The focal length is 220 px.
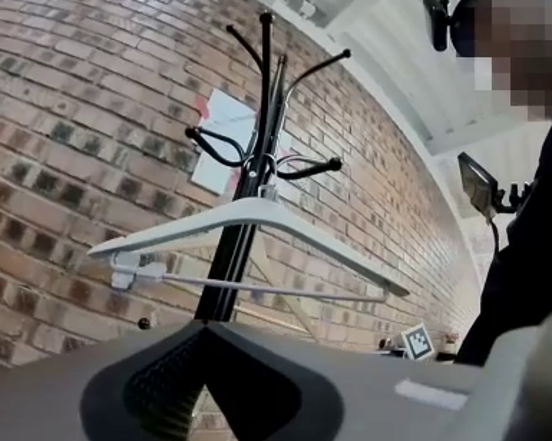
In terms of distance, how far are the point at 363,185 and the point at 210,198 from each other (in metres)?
0.72

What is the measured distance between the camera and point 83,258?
0.31 metres

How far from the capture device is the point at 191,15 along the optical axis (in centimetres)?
56.3

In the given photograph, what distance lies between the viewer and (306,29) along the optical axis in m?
1.02

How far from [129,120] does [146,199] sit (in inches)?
8.00

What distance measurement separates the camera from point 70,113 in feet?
1.01

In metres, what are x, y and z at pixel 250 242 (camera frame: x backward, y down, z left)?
(-0.338, 0.035, 0.039)

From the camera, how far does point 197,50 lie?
550 mm

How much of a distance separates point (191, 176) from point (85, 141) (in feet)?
0.86

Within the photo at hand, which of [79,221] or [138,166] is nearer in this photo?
[79,221]

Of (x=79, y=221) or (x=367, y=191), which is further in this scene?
(x=367, y=191)

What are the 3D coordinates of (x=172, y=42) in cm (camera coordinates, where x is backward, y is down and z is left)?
(-50.0, -56.4, 27.7)

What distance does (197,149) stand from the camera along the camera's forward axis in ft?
1.64

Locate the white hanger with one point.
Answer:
(260, 221)

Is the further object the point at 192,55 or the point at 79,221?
the point at 192,55

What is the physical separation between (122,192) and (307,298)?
0.59 meters

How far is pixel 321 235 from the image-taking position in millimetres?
306

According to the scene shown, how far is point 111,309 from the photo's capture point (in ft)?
1.07
